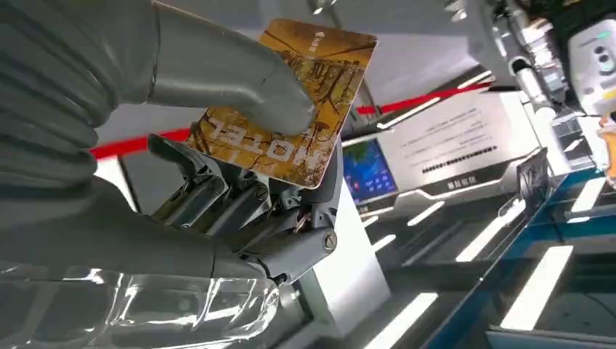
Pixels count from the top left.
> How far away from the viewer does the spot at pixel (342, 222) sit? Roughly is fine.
3.8 metres.
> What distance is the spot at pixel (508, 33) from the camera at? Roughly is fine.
1.5 metres.
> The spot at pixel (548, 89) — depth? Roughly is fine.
1.5 metres.
